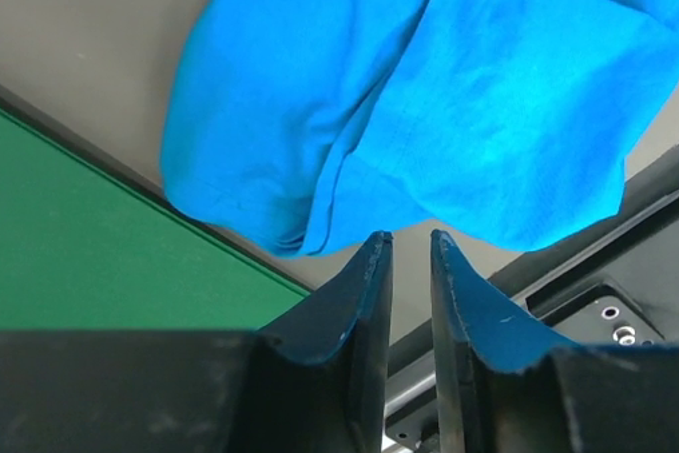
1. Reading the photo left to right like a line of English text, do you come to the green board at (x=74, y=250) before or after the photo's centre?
before
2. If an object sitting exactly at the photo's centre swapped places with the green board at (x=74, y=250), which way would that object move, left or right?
left
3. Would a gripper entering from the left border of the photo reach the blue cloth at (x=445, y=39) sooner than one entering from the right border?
no
